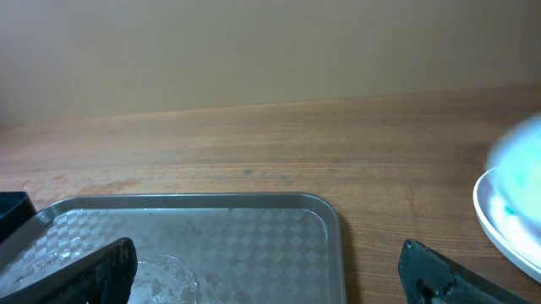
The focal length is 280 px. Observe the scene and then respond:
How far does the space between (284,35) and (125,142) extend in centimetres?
39.0

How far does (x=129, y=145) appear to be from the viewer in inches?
21.62

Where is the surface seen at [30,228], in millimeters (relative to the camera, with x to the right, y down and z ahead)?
(-314, 102, 358)

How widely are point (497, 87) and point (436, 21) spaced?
0.181m

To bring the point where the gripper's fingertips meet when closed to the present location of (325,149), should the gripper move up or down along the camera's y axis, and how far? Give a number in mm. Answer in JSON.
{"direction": "up", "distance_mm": 38}

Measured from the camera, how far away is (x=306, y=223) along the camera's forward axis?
12.05 inches

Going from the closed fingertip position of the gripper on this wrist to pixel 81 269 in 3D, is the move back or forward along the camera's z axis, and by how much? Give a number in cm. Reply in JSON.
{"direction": "back", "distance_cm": 2.6}

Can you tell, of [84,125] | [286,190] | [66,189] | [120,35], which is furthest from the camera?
[84,125]

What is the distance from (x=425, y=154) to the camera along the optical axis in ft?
1.249

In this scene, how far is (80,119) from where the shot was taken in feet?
2.402

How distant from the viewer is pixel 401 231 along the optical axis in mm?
280

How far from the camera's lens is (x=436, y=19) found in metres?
0.478

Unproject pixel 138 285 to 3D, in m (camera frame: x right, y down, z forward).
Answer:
(-0.129, 0.134, 0.270)

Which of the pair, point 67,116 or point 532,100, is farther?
point 67,116

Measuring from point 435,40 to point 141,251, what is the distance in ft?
1.904

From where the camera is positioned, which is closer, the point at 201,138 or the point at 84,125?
the point at 201,138

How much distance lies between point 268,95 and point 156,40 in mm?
265

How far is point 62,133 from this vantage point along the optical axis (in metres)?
0.669

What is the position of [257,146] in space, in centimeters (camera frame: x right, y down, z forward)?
(-1.8, -0.8, 46.8)

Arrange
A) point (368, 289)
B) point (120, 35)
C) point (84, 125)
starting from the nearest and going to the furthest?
point (368, 289), point (120, 35), point (84, 125)

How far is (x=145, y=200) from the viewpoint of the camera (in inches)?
14.55

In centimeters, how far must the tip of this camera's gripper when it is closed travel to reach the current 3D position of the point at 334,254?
19.3

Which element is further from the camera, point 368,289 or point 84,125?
point 84,125

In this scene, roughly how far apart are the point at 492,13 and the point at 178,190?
589 millimetres

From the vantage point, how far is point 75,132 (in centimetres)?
66.0

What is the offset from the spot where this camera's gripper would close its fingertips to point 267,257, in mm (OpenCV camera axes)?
(0, 72, 182)

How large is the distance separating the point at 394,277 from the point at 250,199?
17.5 centimetres
